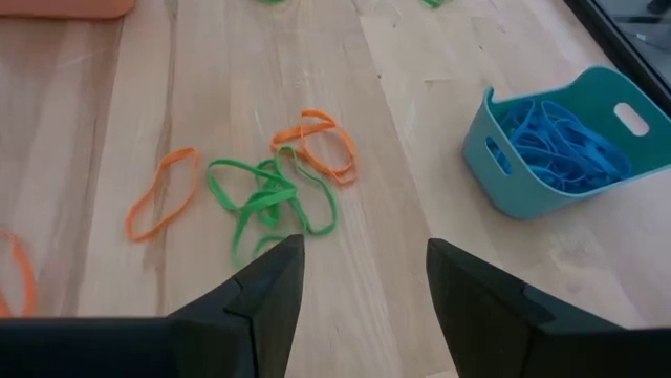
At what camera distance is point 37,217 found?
0.22 m

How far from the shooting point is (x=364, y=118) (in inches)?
11.94

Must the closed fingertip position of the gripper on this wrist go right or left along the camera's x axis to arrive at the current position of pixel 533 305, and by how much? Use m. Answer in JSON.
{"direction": "right", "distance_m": 0.027}

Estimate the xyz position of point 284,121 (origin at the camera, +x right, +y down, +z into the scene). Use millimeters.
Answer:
(-44, -59, 289)

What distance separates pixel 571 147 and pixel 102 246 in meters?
0.36

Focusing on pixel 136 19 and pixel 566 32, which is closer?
pixel 136 19

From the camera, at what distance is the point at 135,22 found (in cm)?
32.0

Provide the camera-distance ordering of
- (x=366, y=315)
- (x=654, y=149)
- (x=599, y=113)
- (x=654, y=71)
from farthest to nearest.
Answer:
(x=654, y=71) > (x=599, y=113) > (x=654, y=149) > (x=366, y=315)

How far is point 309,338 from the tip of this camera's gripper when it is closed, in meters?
0.13

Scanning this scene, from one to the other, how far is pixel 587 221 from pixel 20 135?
1.476 ft

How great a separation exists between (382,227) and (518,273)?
0.11 metres

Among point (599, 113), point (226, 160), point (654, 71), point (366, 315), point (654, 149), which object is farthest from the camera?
point (654, 71)

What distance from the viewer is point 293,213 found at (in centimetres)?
24.9

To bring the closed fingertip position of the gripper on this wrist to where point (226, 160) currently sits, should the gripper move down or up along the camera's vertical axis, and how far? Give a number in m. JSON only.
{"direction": "up", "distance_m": 0.042}

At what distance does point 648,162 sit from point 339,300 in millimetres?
280

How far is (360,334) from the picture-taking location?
0.21 m

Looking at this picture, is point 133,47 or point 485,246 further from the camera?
point 133,47

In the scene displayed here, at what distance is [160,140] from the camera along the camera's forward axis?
0.859 ft

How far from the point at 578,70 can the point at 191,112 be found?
0.42m

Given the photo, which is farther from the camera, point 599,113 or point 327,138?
point 599,113

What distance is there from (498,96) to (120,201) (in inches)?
13.73

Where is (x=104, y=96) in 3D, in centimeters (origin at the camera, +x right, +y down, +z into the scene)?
(-18.9, -7.7, 27.4)

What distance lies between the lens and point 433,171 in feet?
0.94

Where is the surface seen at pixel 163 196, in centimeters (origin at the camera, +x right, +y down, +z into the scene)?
(-12.3, 0.4, 24.0)

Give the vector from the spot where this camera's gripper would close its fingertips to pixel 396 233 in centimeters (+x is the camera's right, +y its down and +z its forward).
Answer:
(3.5, 1.3, 14.4)

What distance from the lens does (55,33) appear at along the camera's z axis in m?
0.30

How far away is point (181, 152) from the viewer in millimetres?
258
